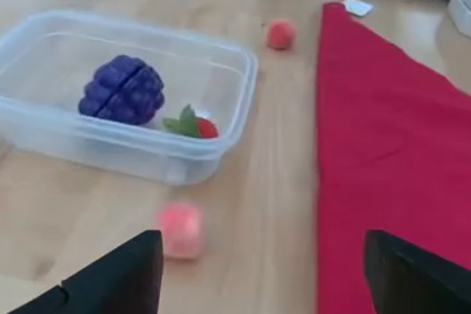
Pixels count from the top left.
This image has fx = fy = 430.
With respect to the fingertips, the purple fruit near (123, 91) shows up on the left side of the frame.
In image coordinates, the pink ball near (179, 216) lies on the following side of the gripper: left.
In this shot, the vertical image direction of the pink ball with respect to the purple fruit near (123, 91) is down.
